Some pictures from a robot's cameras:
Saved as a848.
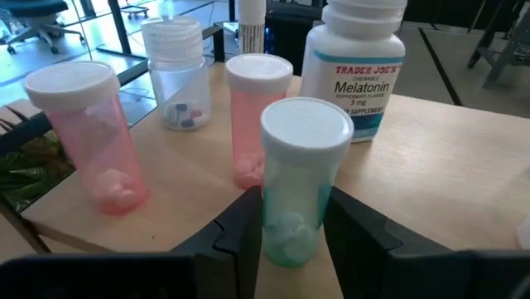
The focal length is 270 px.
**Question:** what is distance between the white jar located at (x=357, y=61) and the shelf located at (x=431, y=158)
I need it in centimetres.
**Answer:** 8.2

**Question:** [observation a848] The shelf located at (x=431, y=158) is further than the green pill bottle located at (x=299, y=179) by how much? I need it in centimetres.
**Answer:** 8.8

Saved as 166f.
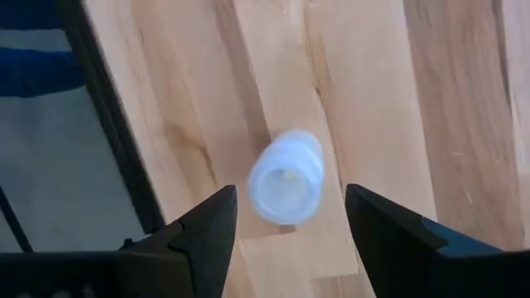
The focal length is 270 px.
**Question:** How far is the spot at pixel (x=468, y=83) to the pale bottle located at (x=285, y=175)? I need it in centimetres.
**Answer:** 11.4

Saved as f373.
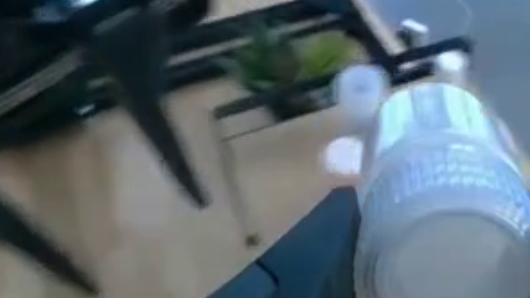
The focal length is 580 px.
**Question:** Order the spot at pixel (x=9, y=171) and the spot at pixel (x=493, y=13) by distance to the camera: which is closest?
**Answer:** spot at pixel (x=9, y=171)

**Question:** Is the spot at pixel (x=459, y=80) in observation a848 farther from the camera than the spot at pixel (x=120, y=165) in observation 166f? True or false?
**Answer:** True

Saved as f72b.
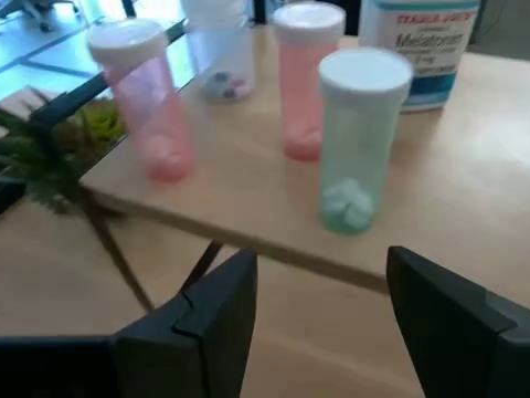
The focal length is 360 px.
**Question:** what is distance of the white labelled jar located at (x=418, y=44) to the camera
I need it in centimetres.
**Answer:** 16.0

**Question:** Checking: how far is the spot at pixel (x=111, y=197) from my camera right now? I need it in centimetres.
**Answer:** 16.4

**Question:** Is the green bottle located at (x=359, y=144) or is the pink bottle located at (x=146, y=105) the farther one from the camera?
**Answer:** pink bottle

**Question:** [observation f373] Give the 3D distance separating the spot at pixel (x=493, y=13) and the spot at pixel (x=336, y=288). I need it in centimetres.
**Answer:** 208.4

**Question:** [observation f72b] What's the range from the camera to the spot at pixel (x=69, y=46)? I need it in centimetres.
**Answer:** 270.4

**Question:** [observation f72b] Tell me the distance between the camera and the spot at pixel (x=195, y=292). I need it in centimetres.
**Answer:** 7.6

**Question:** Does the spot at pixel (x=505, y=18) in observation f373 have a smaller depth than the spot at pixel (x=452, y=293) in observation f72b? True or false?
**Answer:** False

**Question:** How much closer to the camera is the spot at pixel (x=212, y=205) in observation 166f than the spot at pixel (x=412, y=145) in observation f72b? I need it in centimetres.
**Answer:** 8.7

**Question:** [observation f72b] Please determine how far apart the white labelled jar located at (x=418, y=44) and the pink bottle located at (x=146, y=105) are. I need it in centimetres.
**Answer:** 12.3

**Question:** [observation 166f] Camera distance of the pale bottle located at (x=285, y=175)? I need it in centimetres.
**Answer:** 13.3

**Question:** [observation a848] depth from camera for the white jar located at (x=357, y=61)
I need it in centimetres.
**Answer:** 13.3

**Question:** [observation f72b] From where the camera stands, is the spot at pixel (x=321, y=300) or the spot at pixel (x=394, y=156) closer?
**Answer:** spot at pixel (x=394, y=156)

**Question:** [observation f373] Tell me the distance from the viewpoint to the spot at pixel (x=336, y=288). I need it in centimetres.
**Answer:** 7.9

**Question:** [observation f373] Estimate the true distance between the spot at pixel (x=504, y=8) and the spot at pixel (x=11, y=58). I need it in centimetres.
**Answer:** 201.8

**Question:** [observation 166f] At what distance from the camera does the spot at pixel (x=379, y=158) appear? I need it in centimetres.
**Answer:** 16.5

